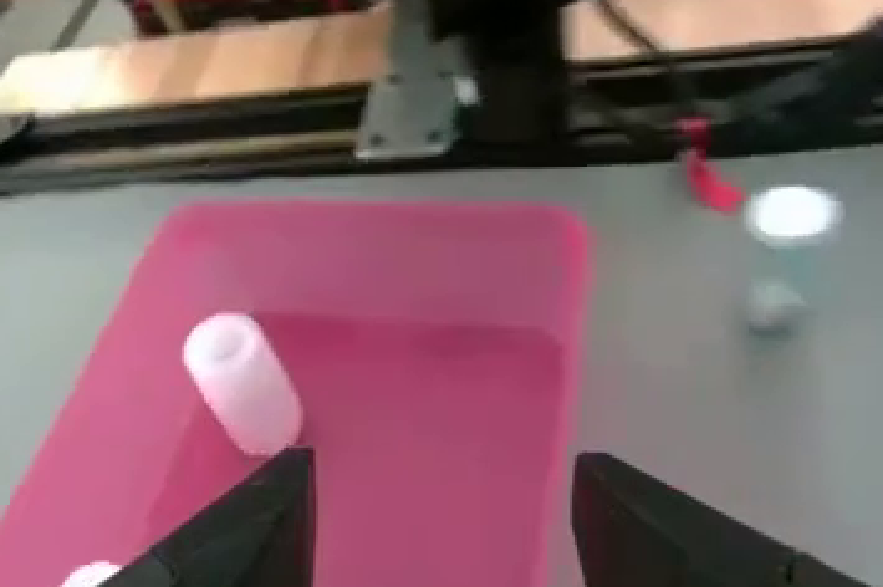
1. Along the gripper's axis, how far is the pink tray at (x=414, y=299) ahead of the jaws?
24.3 cm more.
